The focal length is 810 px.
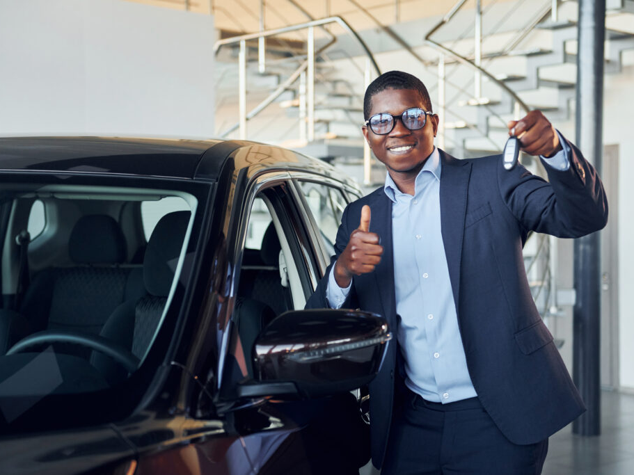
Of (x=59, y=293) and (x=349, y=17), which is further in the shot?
(x=349, y=17)

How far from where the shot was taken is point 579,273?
18.7 feet

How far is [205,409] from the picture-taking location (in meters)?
1.27

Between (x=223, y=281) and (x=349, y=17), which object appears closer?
(x=223, y=281)

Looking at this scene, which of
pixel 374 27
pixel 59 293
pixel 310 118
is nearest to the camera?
pixel 59 293

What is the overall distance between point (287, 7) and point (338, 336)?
379 inches

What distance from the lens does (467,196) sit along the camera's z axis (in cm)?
179

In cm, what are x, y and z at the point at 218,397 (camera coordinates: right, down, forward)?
(-16, 26, 131)

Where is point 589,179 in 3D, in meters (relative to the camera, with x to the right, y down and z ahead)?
(0.55, -0.12, 1.62)

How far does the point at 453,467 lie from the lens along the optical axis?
1.75 meters

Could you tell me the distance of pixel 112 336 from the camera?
1.70 metres

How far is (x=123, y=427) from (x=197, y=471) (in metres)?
0.13

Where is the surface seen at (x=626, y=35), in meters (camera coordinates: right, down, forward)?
(2.55, -1.66, 6.59)

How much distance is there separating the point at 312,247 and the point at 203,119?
448cm

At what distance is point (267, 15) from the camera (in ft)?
34.1

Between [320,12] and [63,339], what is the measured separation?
910 centimetres

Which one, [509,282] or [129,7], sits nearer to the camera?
[509,282]

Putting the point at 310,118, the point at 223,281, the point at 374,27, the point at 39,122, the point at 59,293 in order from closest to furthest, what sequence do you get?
the point at 223,281, the point at 59,293, the point at 39,122, the point at 310,118, the point at 374,27

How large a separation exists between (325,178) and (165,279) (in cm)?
89

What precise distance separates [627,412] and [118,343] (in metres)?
5.80

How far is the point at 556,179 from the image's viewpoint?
5.26 ft

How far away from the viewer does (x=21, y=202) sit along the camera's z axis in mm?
2294

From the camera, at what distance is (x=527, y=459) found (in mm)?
1716
